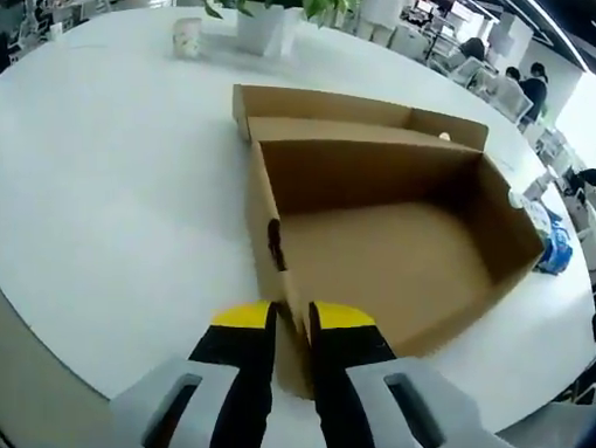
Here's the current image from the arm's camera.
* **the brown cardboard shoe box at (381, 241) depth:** 22.8 centimetres
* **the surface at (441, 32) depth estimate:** 215.4 centimetres
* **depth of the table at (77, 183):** 19.3 centimetres
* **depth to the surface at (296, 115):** 29.5 centimetres
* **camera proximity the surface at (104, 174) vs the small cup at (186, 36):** the surface at (104, 174)
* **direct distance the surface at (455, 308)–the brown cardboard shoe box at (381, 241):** 10.4 centimetres
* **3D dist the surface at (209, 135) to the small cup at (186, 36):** 29.5 centimetres
